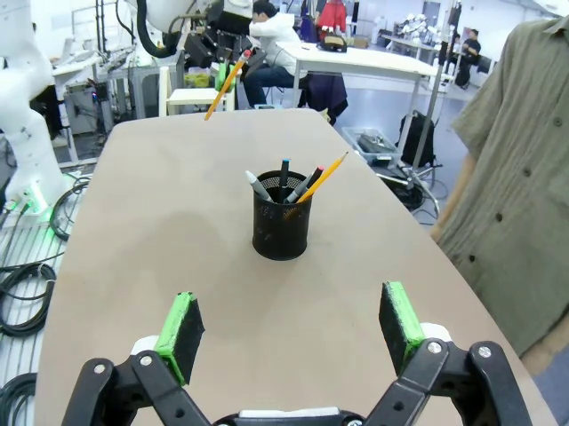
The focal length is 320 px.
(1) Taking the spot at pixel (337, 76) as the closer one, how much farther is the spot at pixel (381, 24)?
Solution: 283 centimetres
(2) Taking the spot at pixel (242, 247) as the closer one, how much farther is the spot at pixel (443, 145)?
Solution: 255 centimetres
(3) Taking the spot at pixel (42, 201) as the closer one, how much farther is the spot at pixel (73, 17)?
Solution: 159 centimetres
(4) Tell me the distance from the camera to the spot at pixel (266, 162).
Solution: 66 centimetres
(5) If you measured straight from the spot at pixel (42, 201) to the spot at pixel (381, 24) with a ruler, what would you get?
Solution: 689 centimetres
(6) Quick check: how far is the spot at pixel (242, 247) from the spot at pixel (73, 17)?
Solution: 343 centimetres
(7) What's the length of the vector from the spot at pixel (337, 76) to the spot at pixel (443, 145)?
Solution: 130 centimetres
